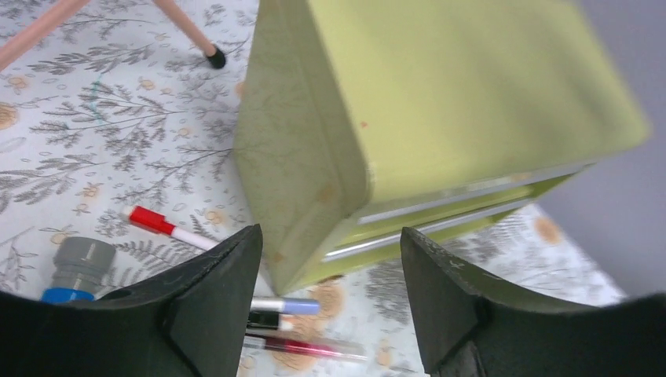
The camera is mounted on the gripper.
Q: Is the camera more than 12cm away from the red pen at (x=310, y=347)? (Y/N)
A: Y.
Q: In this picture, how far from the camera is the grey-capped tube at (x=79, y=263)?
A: 21.6cm.
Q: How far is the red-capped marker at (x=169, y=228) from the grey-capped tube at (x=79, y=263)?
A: 6.3cm.
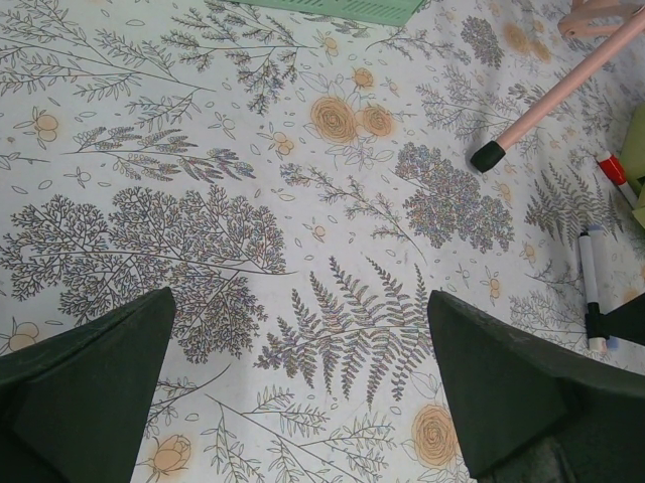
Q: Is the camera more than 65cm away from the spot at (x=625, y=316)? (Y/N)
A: N.
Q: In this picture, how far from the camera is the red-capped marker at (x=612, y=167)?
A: 48.6cm.
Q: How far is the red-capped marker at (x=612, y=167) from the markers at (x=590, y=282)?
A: 15.2cm.
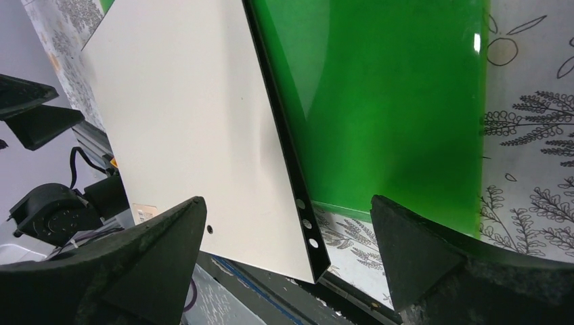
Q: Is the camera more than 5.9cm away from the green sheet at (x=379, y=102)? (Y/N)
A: Y.
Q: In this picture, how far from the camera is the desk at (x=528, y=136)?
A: 10.5cm.
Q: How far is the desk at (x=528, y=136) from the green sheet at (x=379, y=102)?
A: 5.8cm.
